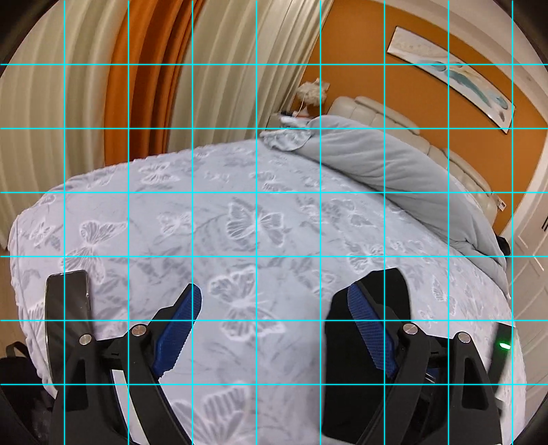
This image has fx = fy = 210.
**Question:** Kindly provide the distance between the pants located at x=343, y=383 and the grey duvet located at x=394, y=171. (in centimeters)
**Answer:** 82

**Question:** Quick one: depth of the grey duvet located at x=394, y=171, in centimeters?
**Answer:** 76

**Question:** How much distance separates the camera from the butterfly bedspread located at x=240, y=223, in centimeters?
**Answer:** 40

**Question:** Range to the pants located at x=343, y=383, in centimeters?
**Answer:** 20

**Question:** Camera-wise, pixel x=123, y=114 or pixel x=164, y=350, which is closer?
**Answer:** pixel x=164, y=350

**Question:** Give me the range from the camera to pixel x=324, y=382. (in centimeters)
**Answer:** 21

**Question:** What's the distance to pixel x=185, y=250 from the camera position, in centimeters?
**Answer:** 31

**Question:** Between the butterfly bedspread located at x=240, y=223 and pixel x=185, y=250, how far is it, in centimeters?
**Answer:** 13

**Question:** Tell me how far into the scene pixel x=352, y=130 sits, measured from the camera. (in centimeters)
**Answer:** 80

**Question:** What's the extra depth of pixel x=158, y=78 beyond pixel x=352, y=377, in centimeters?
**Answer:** 56

